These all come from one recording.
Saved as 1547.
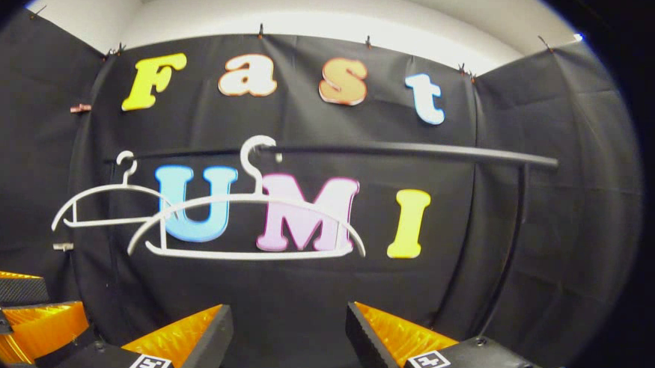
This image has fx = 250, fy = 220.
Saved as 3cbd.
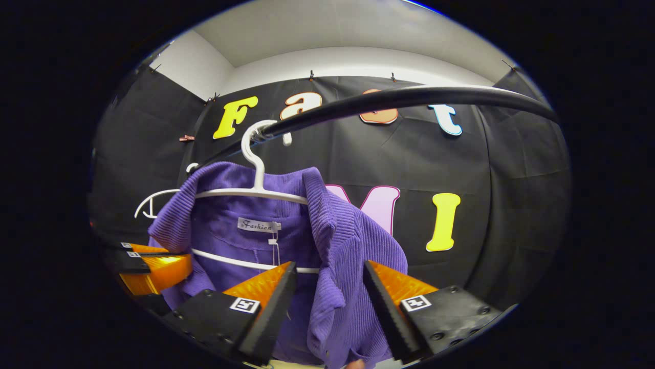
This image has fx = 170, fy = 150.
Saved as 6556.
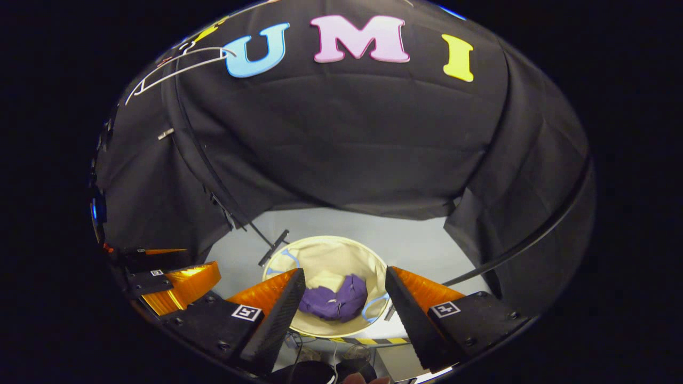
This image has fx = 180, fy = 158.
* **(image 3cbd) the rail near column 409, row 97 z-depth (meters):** 0.08
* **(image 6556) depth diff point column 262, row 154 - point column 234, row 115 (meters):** 0.19
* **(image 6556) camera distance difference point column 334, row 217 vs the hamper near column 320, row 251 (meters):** 0.57
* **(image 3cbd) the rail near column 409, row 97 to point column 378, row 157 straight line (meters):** 0.60
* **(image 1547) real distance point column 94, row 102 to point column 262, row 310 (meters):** 1.29
